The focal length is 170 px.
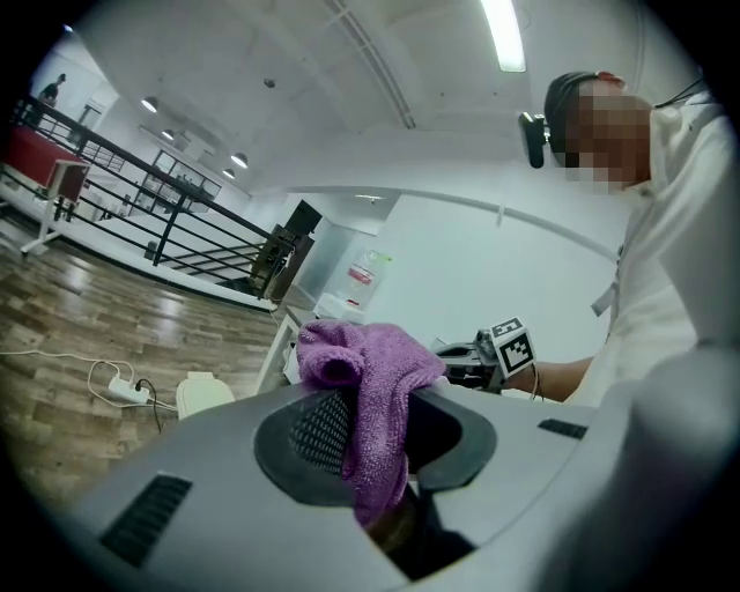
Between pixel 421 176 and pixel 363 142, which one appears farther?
pixel 363 142

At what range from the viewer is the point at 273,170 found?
3985mm

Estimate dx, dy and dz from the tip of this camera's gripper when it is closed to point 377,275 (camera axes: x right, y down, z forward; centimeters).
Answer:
(4.4, -16.5, 127.5)

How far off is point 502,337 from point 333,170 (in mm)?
3284

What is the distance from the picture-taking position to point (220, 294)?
1.792 meters

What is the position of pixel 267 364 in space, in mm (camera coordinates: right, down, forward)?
(-570, 416, 843)

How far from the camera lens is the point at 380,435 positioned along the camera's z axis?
8.0cm

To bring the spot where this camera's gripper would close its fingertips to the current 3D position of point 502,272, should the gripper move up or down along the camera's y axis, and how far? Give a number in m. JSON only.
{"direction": "up", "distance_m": 0.179}

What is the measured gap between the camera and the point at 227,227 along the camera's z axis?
2627 mm

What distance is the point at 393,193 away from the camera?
1906 mm

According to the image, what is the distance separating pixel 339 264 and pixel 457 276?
3.853 m

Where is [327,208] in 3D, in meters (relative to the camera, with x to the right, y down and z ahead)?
(-1.348, -2.533, 5.109)

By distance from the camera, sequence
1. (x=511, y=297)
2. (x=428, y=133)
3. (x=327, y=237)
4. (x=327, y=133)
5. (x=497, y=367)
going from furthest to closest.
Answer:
(x=327, y=237), (x=327, y=133), (x=428, y=133), (x=511, y=297), (x=497, y=367)

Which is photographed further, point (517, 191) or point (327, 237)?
point (327, 237)

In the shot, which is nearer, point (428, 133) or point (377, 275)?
point (377, 275)

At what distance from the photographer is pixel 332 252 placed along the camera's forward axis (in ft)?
16.455

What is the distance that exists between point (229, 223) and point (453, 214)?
363.4 cm

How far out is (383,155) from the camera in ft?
6.918

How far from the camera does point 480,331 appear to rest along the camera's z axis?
0.973 feet

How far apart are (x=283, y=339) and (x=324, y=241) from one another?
16.196ft

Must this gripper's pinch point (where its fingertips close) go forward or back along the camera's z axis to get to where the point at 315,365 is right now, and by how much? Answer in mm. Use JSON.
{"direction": "back", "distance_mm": 19}

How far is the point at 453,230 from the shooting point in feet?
4.490

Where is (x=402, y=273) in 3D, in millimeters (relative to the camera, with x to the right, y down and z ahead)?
(269, -138, 1458)

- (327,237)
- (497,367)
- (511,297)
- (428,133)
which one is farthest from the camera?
(327,237)

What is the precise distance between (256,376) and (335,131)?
14.195 ft

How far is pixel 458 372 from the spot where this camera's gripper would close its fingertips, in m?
0.231

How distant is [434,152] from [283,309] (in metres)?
3.215
